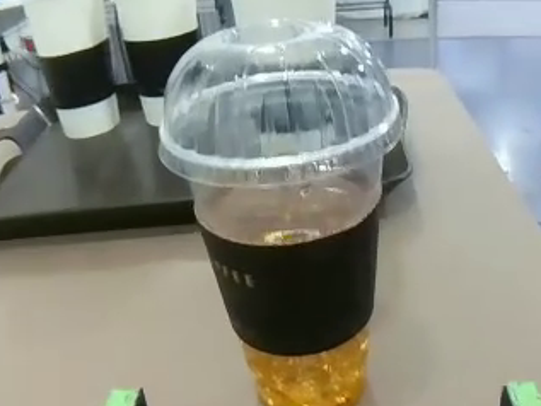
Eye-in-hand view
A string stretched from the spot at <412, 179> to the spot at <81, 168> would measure 30 cm.
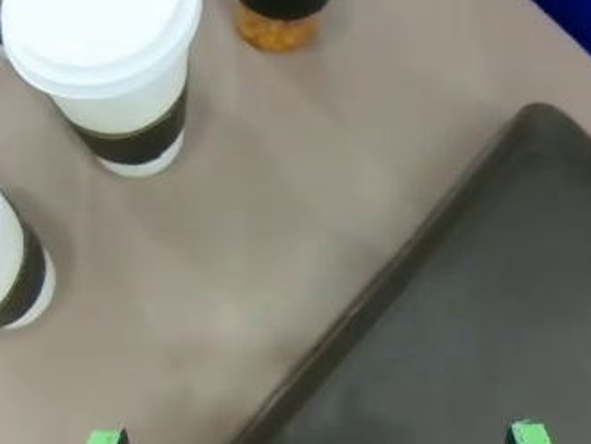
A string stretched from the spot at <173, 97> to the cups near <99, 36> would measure 7 cm.
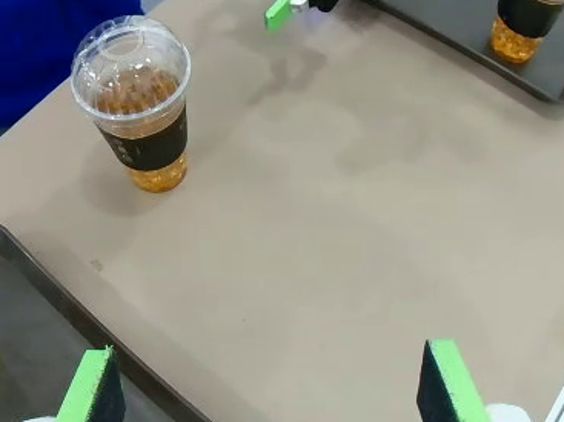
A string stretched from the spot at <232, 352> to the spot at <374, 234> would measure 17 cm.
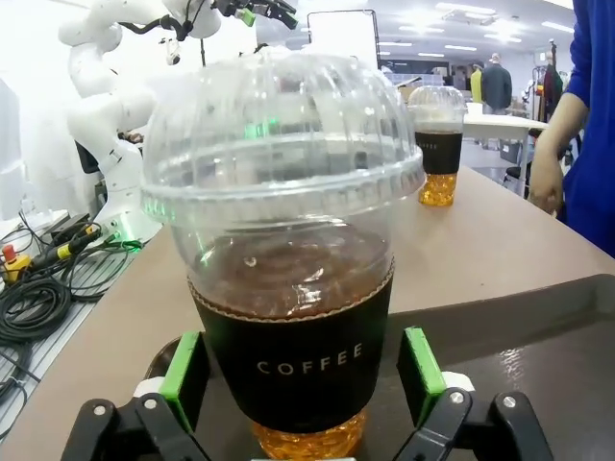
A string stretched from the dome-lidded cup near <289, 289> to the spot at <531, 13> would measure 644 cm.
